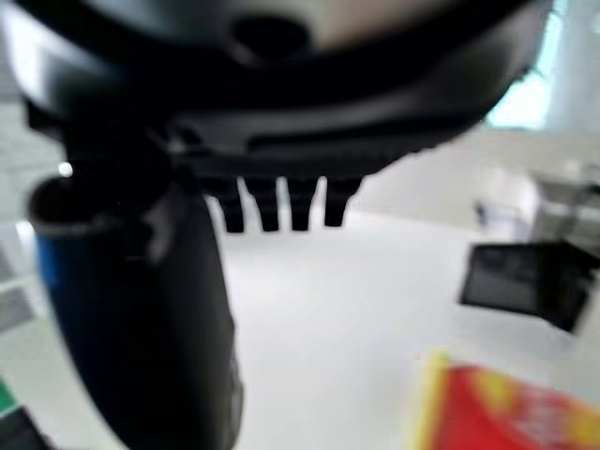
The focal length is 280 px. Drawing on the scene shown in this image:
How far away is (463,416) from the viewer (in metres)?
0.130

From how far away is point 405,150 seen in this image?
0.065m

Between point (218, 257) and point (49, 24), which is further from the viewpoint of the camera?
point (218, 257)

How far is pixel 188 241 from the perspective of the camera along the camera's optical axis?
62 millimetres

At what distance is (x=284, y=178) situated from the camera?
0.261 ft

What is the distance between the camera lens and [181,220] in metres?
0.060

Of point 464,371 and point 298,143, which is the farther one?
point 464,371

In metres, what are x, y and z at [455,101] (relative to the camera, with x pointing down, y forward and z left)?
(-0.025, 0.053, -0.030)

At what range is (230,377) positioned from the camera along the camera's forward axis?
7.7 cm

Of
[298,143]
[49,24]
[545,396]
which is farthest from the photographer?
[545,396]

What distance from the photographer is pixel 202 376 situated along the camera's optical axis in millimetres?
66

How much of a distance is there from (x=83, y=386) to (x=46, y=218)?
0.113ft

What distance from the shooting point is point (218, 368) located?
2.80 inches

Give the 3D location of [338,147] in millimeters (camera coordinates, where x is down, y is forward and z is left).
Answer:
(-20, 64, -9)

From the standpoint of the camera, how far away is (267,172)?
75 mm

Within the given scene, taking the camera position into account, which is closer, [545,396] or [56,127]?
[56,127]

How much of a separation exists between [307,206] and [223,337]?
8.9 cm

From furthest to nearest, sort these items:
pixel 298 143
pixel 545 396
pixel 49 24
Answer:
pixel 545 396 > pixel 298 143 > pixel 49 24

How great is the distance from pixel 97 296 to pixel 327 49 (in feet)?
0.195

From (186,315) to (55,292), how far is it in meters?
0.023

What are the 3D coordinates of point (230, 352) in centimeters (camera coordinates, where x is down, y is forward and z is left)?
(3.2, 7.8, 1.9)

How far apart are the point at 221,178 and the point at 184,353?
0.185 ft
